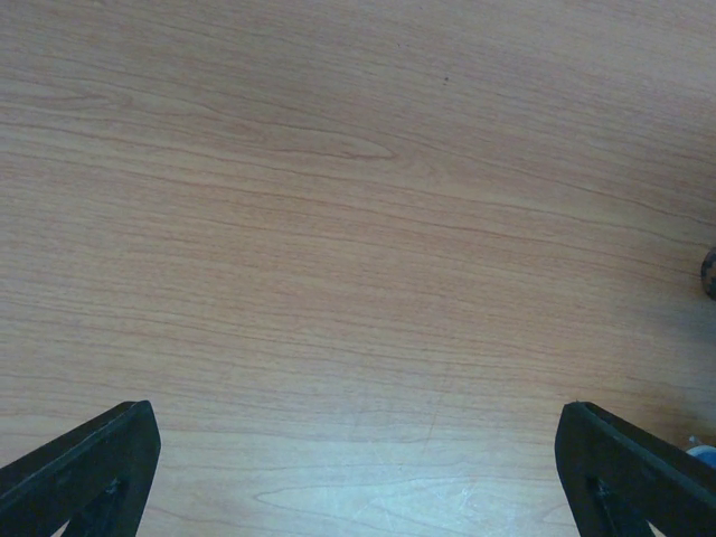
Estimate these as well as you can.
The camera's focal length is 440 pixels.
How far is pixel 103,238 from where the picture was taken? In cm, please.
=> Roughly 22.9 centimetres.
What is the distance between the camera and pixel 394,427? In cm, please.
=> Roughly 25.2 centimetres.
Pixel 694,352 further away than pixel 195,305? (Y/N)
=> Y.
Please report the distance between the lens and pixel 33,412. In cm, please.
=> Roughly 22.4 centimetres.
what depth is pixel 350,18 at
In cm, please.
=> Roughly 24.9 centimetres.
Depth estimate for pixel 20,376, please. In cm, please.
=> Roughly 22.3 centimetres.
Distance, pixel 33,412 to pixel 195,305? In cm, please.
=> Roughly 9.8 centimetres.
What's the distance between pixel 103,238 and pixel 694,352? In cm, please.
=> Roughly 36.6 centimetres.
